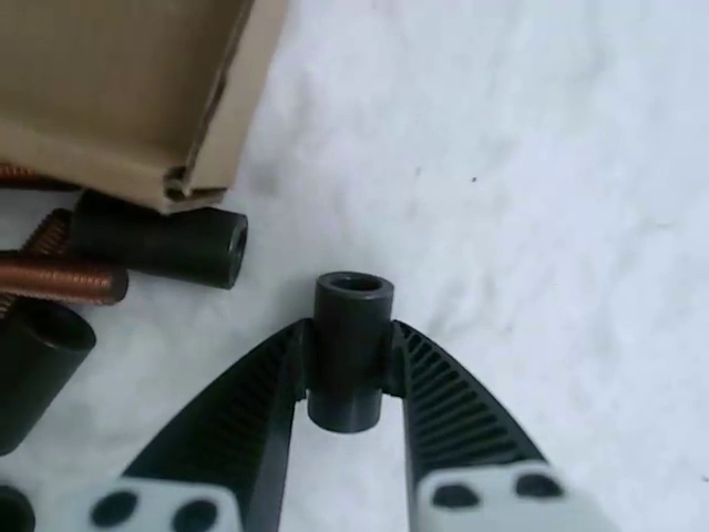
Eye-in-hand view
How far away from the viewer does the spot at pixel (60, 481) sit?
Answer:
13.6cm.
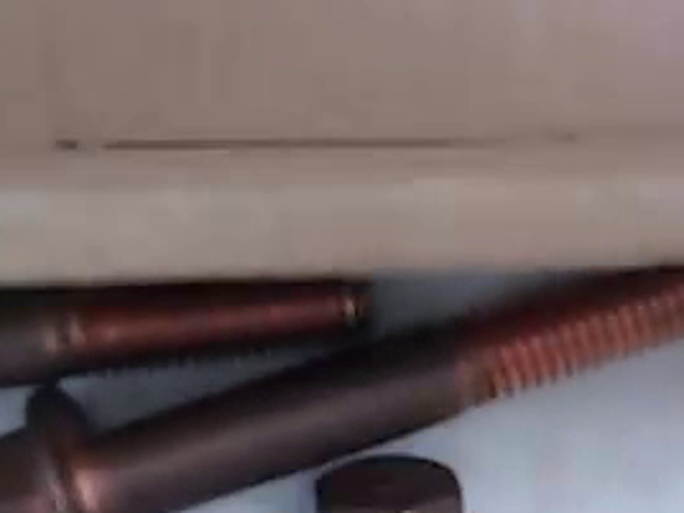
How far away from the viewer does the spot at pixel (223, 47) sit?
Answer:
10.1cm.
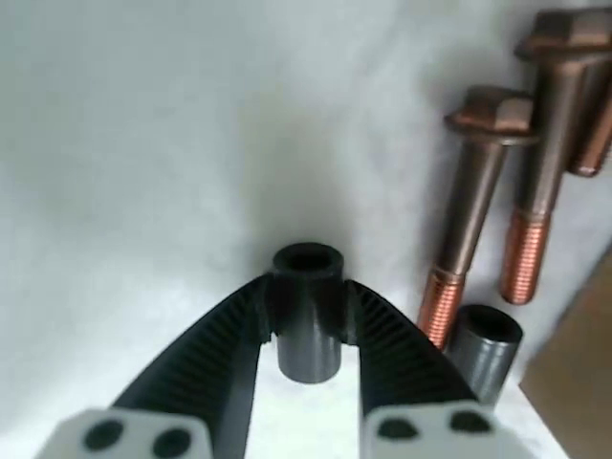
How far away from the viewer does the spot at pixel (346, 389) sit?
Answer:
17.3cm.
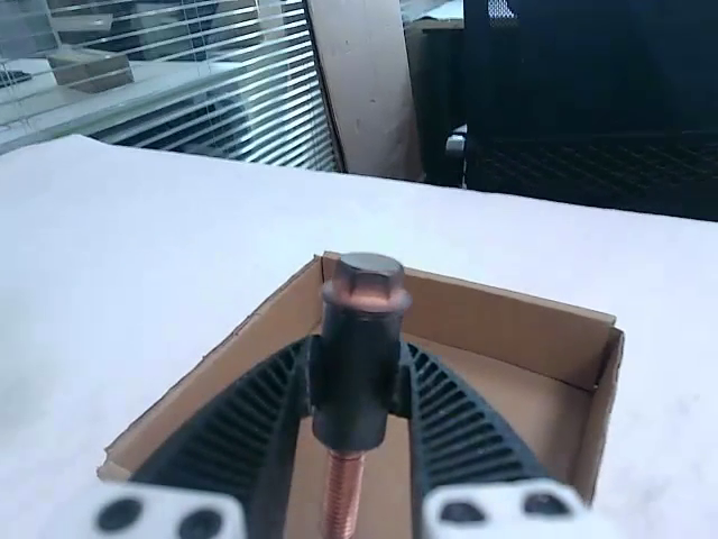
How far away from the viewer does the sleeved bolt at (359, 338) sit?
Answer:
11.3cm.
